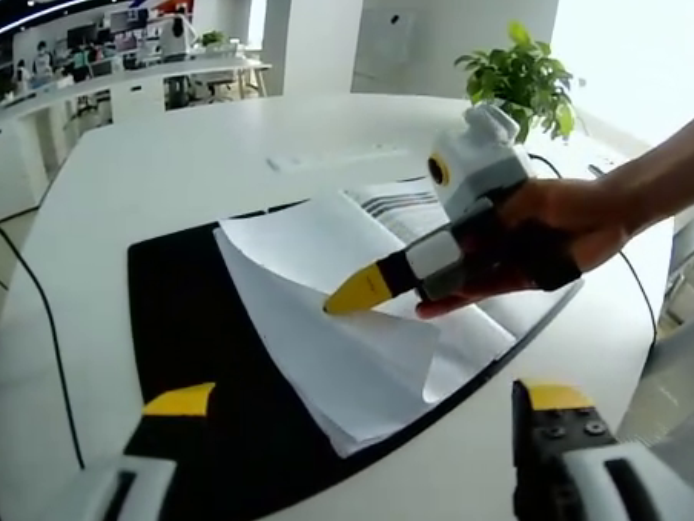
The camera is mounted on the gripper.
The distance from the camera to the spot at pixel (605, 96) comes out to 5.1ft.
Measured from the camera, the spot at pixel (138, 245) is 1.1ft away.
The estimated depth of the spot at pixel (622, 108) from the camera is 4.9ft.
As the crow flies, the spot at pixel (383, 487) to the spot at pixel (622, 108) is 8.6ft.
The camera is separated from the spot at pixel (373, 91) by 11.1ft.
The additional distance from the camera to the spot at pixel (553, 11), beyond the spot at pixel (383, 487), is 4.6ft.
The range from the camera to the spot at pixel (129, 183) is 1.5ft.
